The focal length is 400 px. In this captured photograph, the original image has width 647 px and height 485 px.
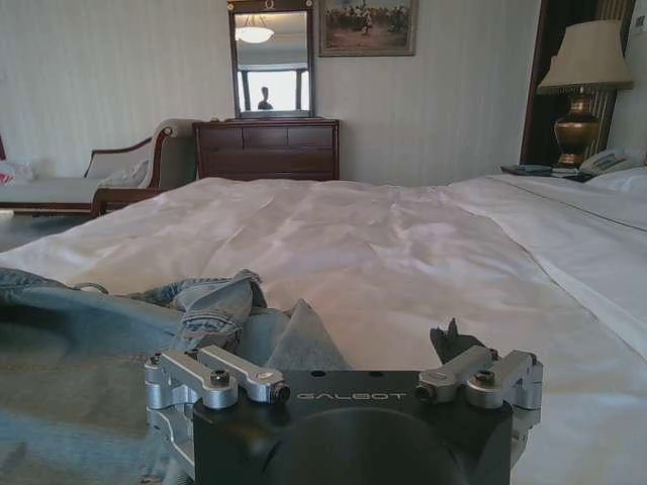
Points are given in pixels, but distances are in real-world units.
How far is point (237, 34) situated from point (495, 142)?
7.856ft

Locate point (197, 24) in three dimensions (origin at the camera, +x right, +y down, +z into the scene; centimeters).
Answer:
(-103.1, -187.1, 333.9)

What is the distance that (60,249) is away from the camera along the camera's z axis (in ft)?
2.624

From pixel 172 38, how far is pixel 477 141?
9.141 ft

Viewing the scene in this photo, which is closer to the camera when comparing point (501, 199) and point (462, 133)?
point (501, 199)

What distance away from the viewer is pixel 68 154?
3.732 metres

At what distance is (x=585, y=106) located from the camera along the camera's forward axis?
6.916 ft

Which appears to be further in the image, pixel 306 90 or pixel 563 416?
pixel 306 90

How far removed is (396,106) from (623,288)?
3.147 metres

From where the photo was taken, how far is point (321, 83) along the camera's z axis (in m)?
3.406

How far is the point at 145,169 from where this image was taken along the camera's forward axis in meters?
3.075

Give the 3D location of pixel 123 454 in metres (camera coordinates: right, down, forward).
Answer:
(-0.155, 0.167, 0.312)

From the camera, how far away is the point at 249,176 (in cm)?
321.4

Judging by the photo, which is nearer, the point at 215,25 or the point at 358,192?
the point at 358,192

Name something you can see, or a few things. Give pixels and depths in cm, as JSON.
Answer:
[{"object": "crumpled light blue denim jacket", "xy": [112, 334], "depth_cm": 48.8}, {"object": "wide white-sheeted bed", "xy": [404, 254], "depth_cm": 78.2}, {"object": "dark wooden dresser", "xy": [265, 151], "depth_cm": 315.2}]

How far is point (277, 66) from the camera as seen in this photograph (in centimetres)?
337.3

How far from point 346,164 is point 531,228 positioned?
2.853 meters

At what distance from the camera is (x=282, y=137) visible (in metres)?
3.115
